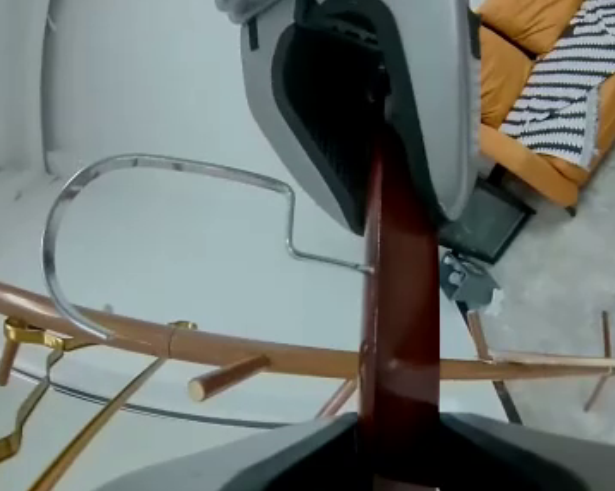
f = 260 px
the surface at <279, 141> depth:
0.12 meters
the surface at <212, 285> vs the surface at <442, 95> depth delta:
1.01 meters
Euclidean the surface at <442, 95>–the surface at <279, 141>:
0.08 meters
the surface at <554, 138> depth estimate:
0.64 meters
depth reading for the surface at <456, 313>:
1.24 meters
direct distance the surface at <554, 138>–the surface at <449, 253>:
0.80 meters
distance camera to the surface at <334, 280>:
1.28 meters
